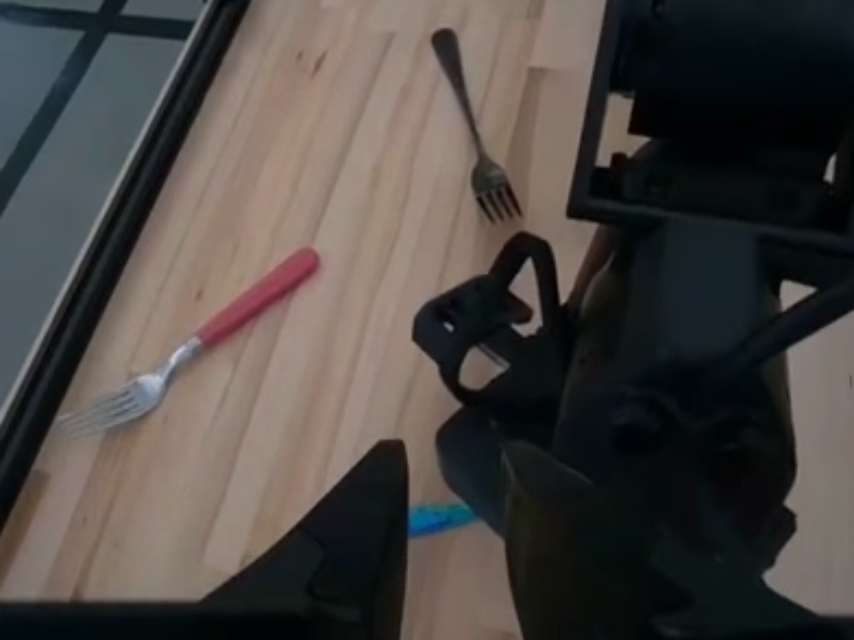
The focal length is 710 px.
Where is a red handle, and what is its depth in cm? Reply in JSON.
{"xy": [293, 273], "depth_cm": 47.4}
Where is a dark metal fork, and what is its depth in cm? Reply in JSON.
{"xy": [495, 197], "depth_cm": 48.0}
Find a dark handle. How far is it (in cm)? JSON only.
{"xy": [441, 40], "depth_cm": 54.9}
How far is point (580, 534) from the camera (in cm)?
7.6
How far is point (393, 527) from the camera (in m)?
0.078
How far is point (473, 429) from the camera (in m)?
0.264
